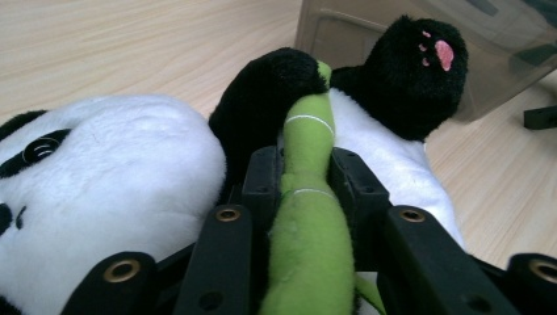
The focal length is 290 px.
* **distance camera to the surface at (11, 100) (mm):** 207
* **distance camera to the bin wall at (340, 33) (mm):** 232
* **distance camera to the surface at (79, 96) (mm):** 219
* **distance camera to the surface at (113, 40) (mm):** 258
* **distance camera to the surface at (413, 210) (mm):** 72
